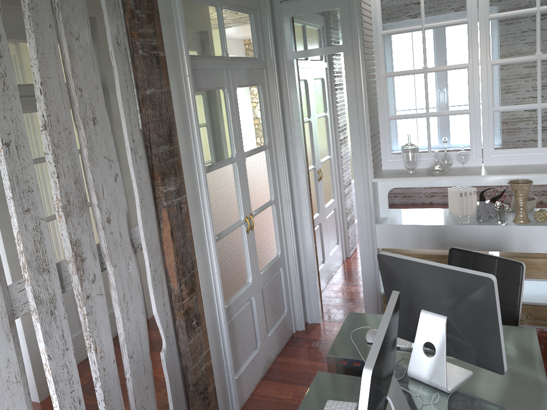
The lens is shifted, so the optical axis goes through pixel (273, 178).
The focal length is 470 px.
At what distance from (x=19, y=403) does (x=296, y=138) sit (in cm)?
253

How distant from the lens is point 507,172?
10.4 feet

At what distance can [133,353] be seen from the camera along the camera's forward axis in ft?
6.79

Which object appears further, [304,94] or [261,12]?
[304,94]

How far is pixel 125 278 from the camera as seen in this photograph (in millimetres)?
2038

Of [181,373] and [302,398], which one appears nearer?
[181,373]

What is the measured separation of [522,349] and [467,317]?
487 millimetres

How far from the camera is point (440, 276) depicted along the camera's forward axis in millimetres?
1764

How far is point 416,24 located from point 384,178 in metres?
1.15

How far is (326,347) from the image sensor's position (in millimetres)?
3531

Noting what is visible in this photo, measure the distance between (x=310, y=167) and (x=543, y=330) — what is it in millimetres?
2202

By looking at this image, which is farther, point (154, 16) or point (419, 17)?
point (419, 17)

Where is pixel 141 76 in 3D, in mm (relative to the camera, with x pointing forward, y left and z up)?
(2137, 595, 461)

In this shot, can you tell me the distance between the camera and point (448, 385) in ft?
5.95

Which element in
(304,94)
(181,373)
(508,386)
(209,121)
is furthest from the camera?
(304,94)

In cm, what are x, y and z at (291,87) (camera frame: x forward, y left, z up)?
(356, -13, 68)

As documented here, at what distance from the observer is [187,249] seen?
7.86 ft

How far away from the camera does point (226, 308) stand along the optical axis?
9.27 ft

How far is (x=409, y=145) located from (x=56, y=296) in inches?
101

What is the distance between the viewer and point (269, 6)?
3.37m

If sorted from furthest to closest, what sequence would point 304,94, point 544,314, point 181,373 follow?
1. point 304,94
2. point 544,314
3. point 181,373

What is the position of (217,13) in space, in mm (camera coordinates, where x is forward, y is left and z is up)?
(2859, 341, 998)

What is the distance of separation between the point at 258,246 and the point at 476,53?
80.4 inches
